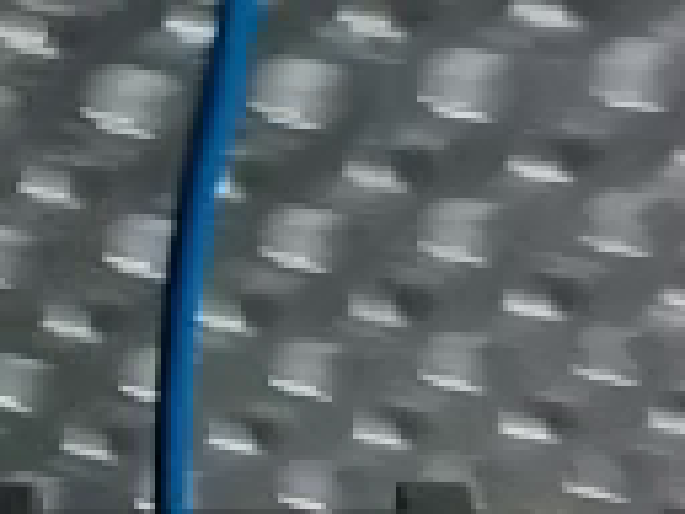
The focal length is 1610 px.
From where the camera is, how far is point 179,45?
0.189m

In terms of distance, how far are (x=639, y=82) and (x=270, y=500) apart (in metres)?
0.076

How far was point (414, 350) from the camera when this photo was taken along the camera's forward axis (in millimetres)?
214

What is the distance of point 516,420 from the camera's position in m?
0.223

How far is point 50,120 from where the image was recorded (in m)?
0.192

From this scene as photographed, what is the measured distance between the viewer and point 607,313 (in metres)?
0.214

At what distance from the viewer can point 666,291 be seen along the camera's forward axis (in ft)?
0.698

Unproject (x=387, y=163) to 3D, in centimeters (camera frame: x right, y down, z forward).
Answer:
(0.5, -1.1, 20.0)

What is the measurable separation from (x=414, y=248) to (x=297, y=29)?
34mm

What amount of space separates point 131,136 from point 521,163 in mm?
48

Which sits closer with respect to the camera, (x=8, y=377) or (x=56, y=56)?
(x=56, y=56)

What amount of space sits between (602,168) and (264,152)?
0.041 metres

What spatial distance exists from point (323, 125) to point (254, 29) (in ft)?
0.050

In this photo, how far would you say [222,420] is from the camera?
21.8cm

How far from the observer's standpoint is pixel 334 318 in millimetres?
211

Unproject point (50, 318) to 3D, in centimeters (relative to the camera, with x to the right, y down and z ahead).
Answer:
(-3.8, 0.8, 20.7)

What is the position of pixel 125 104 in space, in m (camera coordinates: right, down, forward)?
(-0.026, -0.018, 0.192)

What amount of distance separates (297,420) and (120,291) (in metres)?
0.031

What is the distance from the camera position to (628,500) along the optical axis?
9.06 inches
